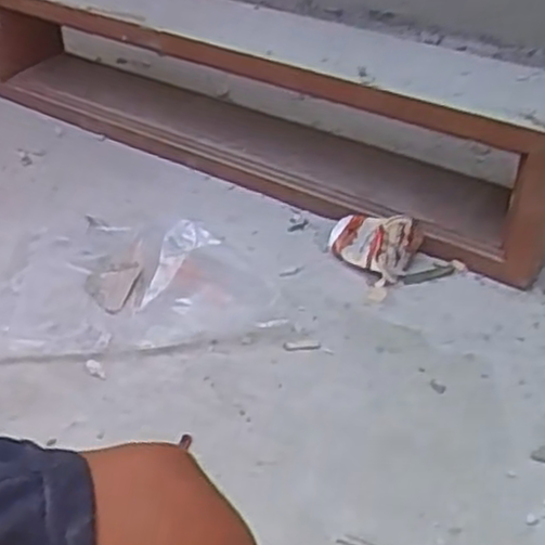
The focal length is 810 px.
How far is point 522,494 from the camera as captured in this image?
2.140 ft

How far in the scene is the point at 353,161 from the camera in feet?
3.107

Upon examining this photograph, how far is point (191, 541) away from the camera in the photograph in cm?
34.1

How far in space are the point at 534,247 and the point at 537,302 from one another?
0.054 m

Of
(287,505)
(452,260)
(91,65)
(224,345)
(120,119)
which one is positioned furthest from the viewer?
(91,65)

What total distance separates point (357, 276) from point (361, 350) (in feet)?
0.319

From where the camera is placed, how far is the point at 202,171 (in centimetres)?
99.4

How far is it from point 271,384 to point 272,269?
0.512ft

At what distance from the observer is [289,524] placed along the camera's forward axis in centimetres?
62.1

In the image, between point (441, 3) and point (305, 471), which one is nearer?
point (305, 471)

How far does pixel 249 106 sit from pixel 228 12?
15.3 centimetres

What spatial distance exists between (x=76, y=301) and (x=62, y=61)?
49.4 centimetres

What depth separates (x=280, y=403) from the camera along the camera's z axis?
0.722m

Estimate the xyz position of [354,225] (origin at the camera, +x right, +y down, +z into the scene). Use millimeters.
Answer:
(86, -50, 865)

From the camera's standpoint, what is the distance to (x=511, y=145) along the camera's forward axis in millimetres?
759

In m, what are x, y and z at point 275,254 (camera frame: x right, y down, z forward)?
(0.003, -0.020, 0.874)

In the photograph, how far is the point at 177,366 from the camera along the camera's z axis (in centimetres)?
75.1

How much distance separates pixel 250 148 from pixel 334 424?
1.267ft

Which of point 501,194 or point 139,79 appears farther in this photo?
point 139,79

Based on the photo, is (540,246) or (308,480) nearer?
(308,480)

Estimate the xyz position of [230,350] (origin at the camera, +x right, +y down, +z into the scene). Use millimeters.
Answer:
(-40, 73, 770)

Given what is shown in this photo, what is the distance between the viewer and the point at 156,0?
1.017m

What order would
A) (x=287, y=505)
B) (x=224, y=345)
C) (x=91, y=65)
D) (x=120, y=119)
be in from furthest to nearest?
(x=91, y=65)
(x=120, y=119)
(x=224, y=345)
(x=287, y=505)
